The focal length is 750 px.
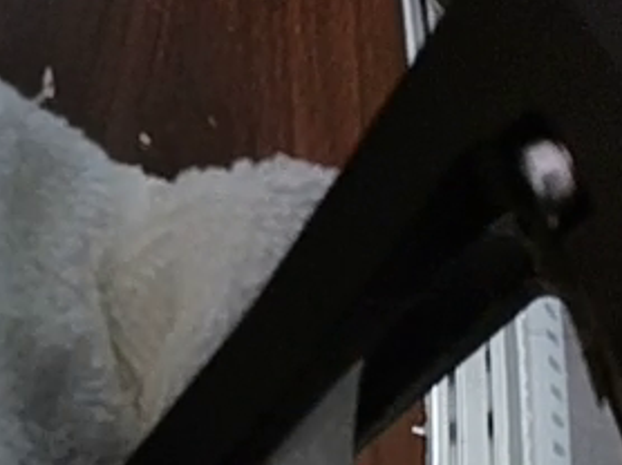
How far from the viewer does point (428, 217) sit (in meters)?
0.062

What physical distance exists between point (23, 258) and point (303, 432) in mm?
40

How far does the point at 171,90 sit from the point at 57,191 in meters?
0.039

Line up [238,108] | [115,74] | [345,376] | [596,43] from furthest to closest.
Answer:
[238,108]
[115,74]
[345,376]
[596,43]

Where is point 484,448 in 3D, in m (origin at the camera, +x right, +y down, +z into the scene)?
(0.051, 0.061, 0.208)

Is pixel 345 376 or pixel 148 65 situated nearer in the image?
pixel 345 376

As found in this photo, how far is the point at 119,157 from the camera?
0.112 metres

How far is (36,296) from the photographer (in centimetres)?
8.6

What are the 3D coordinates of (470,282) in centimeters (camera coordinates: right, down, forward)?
(2.0, 0.6, 9.3)

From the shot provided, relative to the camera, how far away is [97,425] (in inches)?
3.45

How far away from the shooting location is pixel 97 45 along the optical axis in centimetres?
11.3

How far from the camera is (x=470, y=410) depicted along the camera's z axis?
205 mm

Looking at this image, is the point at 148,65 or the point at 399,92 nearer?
the point at 399,92

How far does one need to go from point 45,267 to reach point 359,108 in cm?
11.6

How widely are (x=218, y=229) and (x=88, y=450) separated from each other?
31 mm

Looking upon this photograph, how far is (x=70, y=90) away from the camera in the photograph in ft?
0.348

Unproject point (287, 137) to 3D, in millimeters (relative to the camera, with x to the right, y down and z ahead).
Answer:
(-5, -20, 156)

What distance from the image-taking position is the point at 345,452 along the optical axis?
0.075 meters

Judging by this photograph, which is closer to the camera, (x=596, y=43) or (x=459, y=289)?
(x=596, y=43)

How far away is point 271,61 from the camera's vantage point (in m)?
0.158

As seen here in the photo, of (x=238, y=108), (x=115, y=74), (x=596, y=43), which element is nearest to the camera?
(x=596, y=43)

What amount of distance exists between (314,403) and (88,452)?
32 millimetres

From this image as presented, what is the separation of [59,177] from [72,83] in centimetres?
2.0
